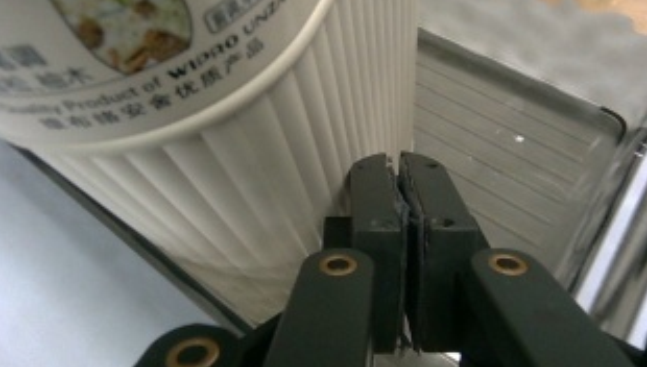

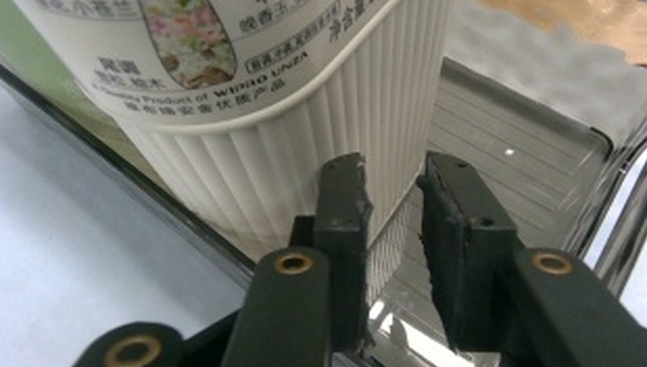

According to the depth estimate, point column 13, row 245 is 20.0 cm from the camera.
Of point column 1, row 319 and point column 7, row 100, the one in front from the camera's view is point column 1, row 319.
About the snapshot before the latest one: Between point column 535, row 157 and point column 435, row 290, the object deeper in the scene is point column 535, row 157.
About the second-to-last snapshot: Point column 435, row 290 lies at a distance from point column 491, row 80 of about 14.1 cm.
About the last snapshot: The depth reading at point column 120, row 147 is 12.4 cm.
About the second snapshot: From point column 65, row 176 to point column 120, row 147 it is 11.0 cm.
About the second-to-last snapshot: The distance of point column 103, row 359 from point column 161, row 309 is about 2.4 cm.
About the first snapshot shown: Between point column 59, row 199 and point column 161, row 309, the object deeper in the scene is point column 59, row 199.
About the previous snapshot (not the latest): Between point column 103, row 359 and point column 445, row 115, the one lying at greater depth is point column 445, row 115.
